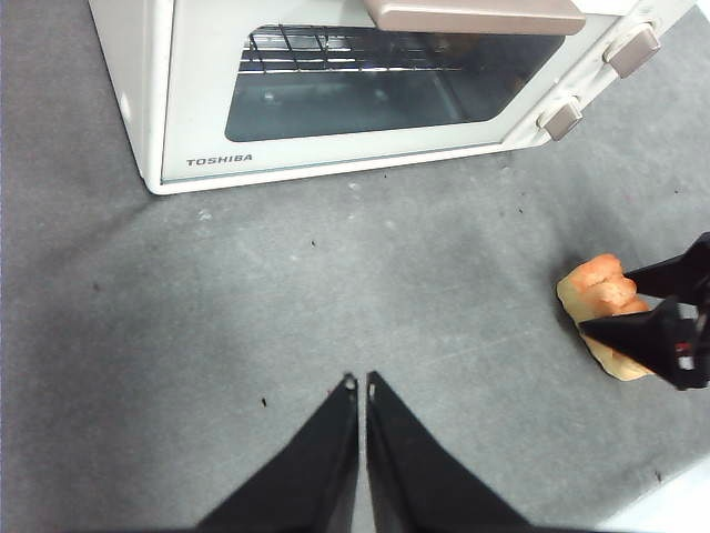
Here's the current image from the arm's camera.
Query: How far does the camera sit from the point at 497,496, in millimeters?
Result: 69 mm
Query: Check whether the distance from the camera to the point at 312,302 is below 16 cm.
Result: nope
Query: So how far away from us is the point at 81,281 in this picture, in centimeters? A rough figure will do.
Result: 30 cm
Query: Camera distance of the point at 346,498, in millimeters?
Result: 100 mm
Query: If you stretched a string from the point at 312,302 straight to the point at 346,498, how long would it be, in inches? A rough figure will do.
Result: 10 in
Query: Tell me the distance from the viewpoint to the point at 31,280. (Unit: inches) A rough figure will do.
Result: 12 in
